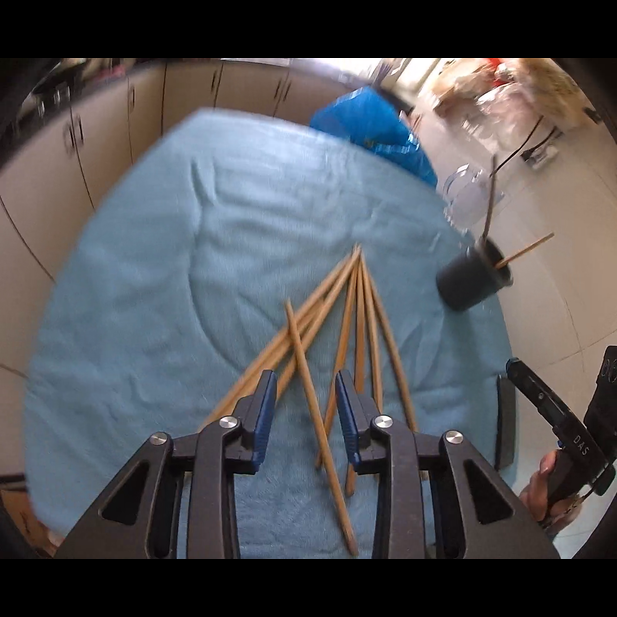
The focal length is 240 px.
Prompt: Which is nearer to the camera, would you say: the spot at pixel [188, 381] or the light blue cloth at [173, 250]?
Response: The spot at pixel [188, 381] is the nearer one.

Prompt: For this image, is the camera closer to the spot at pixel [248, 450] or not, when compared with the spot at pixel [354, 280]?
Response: Yes

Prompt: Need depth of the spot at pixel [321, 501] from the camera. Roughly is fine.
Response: The spot at pixel [321, 501] sits about 15 cm away.

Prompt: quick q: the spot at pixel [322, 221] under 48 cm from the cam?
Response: Yes

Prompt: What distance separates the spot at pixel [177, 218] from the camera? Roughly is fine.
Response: Roughly 21 cm from the viewpoint.

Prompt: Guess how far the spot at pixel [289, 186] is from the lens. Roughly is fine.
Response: Somewhere near 29 cm.

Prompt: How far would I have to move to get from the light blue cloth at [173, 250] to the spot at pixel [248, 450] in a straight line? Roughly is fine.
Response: Close to 20 cm.

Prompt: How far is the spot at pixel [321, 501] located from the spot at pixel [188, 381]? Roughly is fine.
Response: Straight line: 15 cm.

